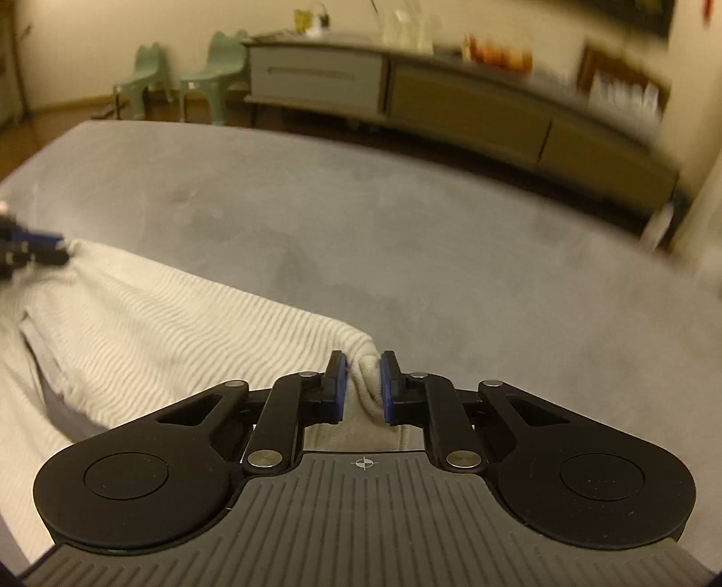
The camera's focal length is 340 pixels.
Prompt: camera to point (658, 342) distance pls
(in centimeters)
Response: 21.9

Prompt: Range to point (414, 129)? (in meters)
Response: 1.089

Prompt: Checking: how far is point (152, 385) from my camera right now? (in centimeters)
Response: 16.7

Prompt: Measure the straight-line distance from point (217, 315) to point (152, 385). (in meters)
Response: 0.063

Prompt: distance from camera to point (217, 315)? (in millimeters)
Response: 203

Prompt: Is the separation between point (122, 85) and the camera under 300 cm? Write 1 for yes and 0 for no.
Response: 1

